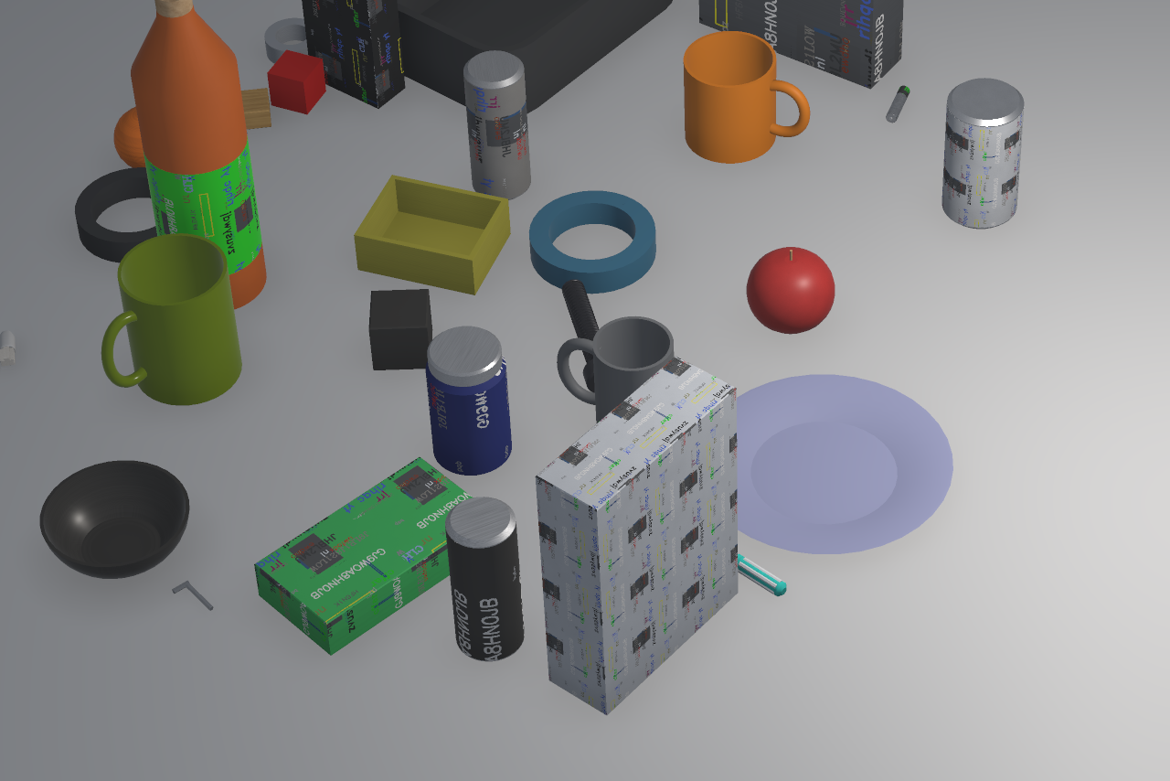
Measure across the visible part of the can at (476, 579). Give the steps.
Physical size ≈ 5.2 cm
Endpoints: (450, 581), (520, 576)
Apparent size = √((520 - 450)² + (581 - 576)²) = 70 px
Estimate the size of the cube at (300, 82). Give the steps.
Physical size ≈ 5.8 cm
Endpoints: (267, 74), (326, 89)
Apparent size = √((326 - 267)² + (89 - 74)²) = 61 px
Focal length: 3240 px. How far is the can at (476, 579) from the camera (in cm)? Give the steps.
Distance from the camera = focal length · physical size / apparent size = 3240 · 5.2 / 70 = 240.7 cm
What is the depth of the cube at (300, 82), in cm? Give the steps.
Distance from the camera = focal length · physical size / apparent size = 3240 · 5.8 / 61 = 308.1 cm
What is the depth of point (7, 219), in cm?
290.1
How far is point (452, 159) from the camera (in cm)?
293.9
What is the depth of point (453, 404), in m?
2.580
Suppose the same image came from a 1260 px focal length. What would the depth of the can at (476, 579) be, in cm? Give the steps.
Distance from the camera = focal length · physical size / apparent size = 1260 · 5.2 / 70 = 93.6 cm
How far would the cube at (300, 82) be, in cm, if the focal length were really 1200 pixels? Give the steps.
Distance from the camera = focal length · physical size / apparent size = 1200 · 5.8 / 61 = 114.1 cm
